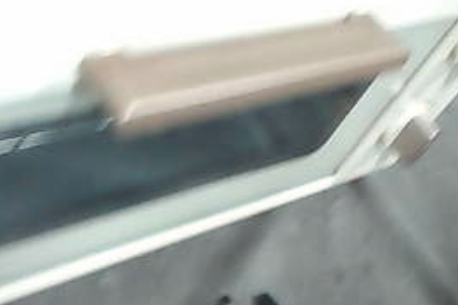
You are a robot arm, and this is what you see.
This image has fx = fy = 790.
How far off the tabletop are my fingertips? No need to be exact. approximately 26 centimeters
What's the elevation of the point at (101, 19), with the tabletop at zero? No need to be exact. approximately 20 centimeters
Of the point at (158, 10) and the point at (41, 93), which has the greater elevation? the point at (158, 10)
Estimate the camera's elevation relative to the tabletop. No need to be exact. approximately 36 centimeters
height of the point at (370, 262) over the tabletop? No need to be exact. approximately 0 centimeters
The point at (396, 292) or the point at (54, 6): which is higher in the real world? the point at (54, 6)
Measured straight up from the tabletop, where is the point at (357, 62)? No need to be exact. approximately 19 centimeters
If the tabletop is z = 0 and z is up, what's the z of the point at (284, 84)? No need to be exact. approximately 19 centimeters
